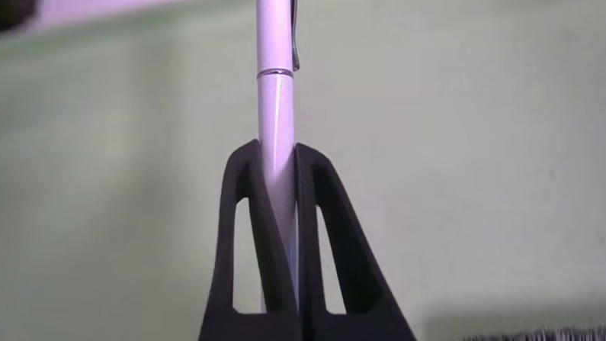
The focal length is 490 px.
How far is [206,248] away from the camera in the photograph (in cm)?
20.0

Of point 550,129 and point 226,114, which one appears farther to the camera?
point 550,129

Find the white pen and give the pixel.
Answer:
(274, 17)

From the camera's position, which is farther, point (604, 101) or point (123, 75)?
point (604, 101)

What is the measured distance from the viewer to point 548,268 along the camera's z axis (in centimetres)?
22.0

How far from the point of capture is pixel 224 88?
22.2 centimetres

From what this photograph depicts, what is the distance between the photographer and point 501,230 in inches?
8.73

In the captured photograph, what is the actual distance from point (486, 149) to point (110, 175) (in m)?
0.167

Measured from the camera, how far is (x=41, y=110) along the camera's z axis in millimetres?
206

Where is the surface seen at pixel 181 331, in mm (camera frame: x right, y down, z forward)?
(-48, 63, 188)

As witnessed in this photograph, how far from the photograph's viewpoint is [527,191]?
0.752 ft

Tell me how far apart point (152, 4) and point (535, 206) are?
19.4 centimetres

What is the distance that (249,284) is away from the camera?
197 mm

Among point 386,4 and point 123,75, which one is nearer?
point 123,75

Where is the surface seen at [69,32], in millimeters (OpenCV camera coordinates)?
(-107, -63, 213)

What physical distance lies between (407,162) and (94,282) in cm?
14.3

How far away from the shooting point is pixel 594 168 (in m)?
0.238

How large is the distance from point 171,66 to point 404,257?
0.133 meters
